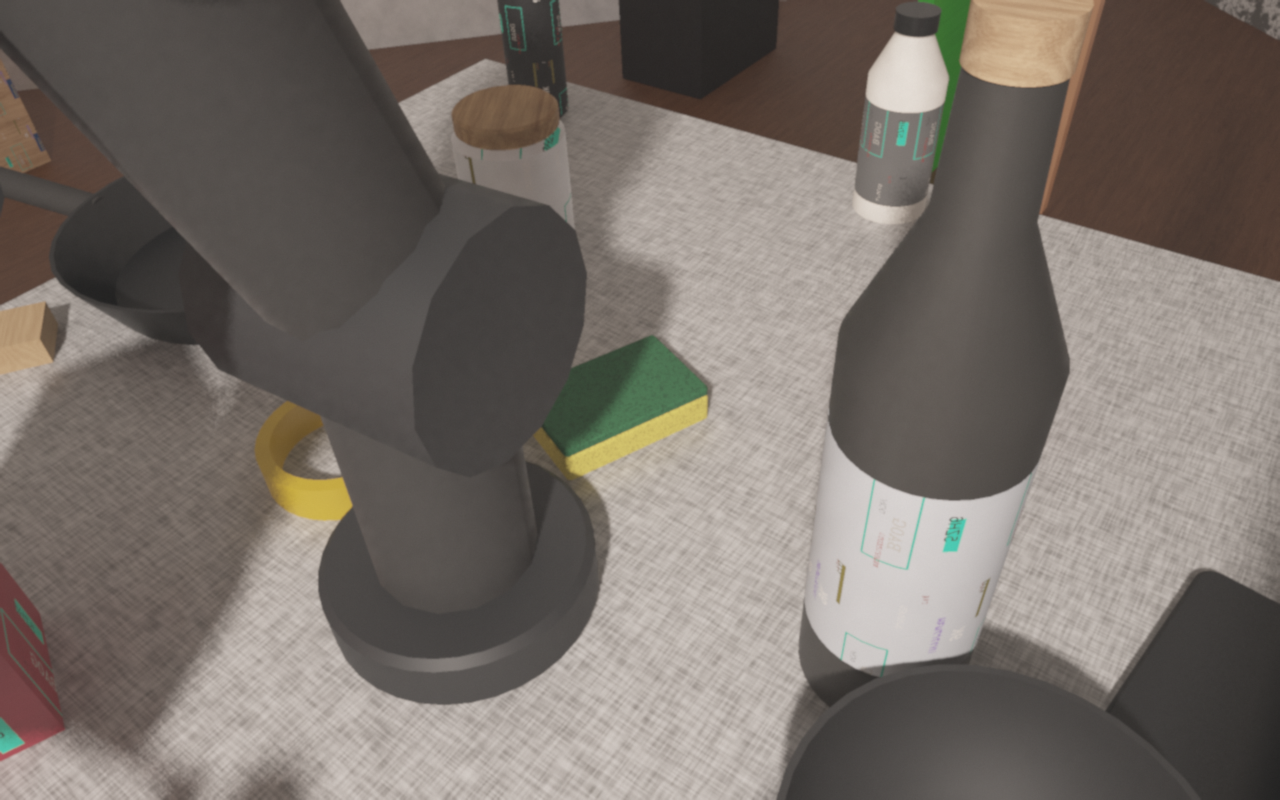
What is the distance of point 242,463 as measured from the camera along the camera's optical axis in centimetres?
55.9

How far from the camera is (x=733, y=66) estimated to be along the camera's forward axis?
299.9cm

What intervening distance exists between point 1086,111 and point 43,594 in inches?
115.66

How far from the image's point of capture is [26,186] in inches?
28.11

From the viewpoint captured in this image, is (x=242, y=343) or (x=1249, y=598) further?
(x=1249, y=598)

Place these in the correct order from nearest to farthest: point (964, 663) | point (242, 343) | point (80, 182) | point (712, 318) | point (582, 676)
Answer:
point (242, 343) < point (964, 663) < point (582, 676) < point (712, 318) < point (80, 182)

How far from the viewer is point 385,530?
400 millimetres

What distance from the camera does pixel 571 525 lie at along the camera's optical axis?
468mm

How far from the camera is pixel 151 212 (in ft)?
2.443

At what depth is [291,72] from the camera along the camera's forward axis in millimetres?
243

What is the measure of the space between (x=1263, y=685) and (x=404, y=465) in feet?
1.256

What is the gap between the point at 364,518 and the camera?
0.406 m

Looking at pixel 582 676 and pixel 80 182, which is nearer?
pixel 582 676

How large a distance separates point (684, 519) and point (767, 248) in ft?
0.890

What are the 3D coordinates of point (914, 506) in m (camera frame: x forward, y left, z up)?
(0.325, -0.094, -0.036)

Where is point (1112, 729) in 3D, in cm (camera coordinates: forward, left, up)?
(35.5, -17.6, -12.3)

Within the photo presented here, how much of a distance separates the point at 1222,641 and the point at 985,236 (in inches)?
11.04
